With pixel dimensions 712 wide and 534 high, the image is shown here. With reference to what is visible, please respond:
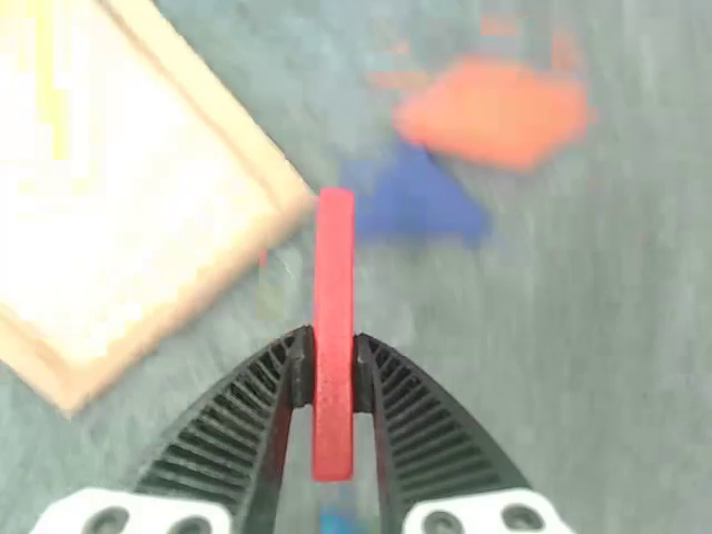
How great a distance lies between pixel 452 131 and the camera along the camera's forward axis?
7.18 inches

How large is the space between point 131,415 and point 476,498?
16.2 centimetres

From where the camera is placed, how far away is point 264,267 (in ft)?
0.62

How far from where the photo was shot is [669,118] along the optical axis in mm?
197

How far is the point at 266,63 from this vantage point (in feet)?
0.56

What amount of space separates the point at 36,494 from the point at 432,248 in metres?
0.18

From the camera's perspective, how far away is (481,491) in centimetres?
8.1

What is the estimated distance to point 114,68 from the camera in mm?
162

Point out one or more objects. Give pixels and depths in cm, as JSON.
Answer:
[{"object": "blue triangle", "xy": [418, 199], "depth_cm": 19.0}]

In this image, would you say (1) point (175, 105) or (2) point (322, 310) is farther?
(1) point (175, 105)

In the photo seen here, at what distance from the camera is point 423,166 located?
18.7 cm

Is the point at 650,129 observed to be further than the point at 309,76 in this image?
Yes

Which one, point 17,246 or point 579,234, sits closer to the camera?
point 17,246

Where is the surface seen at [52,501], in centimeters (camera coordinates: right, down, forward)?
(-12.6, 9.3, 20.0)

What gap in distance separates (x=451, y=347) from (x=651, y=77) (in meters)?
0.13

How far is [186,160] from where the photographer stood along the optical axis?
173mm

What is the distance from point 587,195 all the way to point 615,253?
0.03 meters

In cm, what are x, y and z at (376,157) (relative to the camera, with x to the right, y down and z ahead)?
(0.3, -4.0, 18.4)
